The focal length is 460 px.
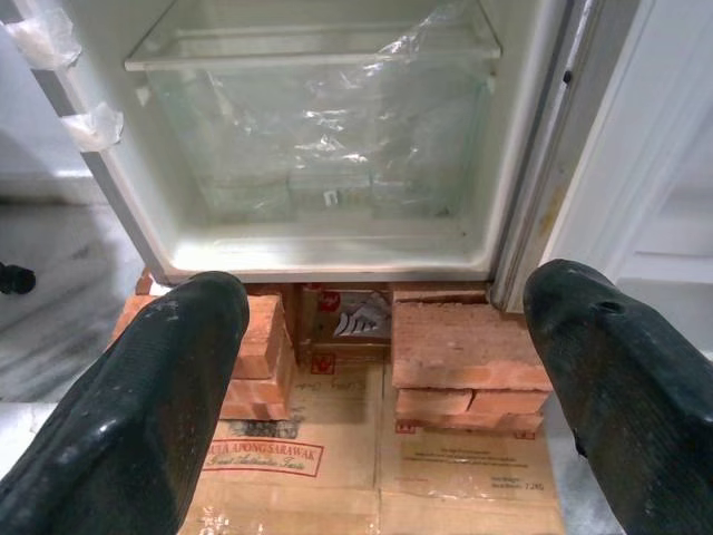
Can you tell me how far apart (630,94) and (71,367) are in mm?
908

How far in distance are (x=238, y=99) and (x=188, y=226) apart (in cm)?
19.2

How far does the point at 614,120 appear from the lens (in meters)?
0.326

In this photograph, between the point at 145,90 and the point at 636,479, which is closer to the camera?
the point at 636,479

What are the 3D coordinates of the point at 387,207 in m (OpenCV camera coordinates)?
(0.041, -0.083, 0.628)

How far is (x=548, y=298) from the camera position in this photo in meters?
0.088

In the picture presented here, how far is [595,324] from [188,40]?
2.127ft

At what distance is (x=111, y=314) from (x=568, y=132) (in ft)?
2.786

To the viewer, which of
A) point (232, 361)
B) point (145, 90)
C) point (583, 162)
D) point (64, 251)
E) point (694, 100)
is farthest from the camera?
point (64, 251)

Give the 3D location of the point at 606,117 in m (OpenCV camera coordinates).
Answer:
(0.185, -0.112, 0.335)

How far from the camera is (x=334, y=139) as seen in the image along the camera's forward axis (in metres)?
0.549

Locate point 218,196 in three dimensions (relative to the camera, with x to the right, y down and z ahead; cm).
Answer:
(-18.9, -9.8, 62.0)

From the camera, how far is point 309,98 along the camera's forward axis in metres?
0.507

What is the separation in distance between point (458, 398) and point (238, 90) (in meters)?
0.467

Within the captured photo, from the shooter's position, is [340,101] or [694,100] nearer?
[694,100]

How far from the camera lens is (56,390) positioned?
0.783 metres

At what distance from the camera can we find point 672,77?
0.267 m

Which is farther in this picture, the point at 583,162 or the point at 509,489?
the point at 509,489

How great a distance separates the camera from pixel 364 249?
60.1 centimetres

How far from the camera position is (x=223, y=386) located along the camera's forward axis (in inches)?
3.43

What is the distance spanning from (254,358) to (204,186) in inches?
9.33

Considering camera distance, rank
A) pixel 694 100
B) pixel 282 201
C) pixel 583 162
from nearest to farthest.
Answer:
pixel 694 100, pixel 583 162, pixel 282 201

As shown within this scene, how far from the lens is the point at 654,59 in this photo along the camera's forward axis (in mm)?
279
